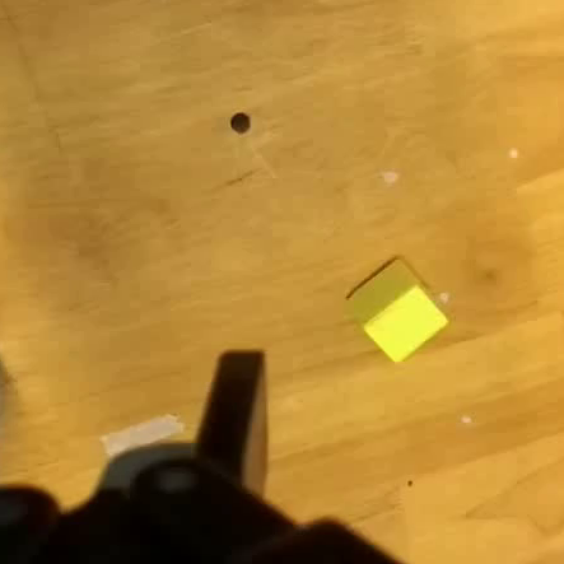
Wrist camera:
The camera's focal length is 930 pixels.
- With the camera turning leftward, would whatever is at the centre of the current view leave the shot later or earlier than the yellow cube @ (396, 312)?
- Later.
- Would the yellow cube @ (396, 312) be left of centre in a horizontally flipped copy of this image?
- Yes.
